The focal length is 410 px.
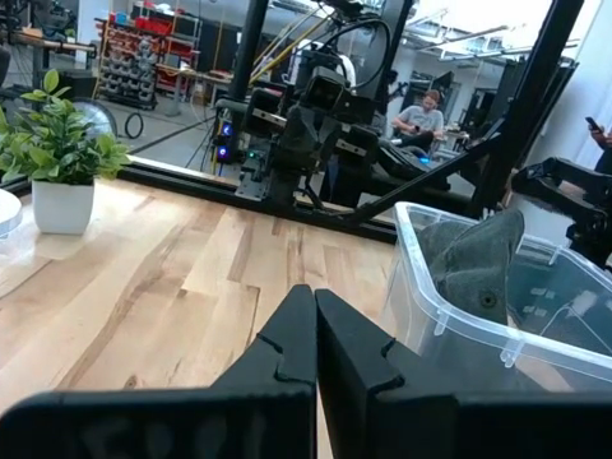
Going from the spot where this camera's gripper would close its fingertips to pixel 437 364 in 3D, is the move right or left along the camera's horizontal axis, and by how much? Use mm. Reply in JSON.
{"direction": "right", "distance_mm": 79}

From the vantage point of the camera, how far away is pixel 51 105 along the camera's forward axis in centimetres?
45.0

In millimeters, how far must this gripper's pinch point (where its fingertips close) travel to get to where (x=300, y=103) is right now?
527

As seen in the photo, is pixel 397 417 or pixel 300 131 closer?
pixel 397 417

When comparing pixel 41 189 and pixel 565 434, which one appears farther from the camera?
pixel 41 189

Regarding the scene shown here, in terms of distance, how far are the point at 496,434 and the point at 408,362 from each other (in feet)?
0.098

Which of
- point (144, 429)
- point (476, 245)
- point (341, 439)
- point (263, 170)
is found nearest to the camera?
point (144, 429)

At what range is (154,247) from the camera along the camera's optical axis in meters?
0.557

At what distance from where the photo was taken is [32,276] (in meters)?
0.418

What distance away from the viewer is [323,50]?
0.621m

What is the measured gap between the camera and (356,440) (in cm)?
6.9

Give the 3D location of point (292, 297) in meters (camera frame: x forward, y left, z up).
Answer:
(0.097, 0.003, -0.016)

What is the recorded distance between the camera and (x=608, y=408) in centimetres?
3.8

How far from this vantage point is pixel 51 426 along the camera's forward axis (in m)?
0.035

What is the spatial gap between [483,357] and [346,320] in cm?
20.4

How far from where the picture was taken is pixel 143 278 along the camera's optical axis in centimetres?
47.6

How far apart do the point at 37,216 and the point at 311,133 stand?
1.239ft

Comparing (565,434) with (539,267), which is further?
(539,267)

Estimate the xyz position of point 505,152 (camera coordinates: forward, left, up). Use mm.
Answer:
(685, -321, 124)

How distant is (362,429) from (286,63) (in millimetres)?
640

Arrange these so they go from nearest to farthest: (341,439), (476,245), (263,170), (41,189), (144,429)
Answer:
(144,429), (341,439), (476,245), (41,189), (263,170)

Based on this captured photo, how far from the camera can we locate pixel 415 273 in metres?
0.288

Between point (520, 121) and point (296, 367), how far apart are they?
0.714 meters

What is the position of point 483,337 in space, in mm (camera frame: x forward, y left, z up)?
(246, -103, -63)

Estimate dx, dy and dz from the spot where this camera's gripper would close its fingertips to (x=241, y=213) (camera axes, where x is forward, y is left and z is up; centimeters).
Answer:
(66.5, 12.5, 5.0)

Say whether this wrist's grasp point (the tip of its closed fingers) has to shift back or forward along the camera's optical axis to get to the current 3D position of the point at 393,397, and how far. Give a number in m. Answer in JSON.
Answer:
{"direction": "back", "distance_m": 0.053}

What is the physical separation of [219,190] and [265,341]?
29.51 inches
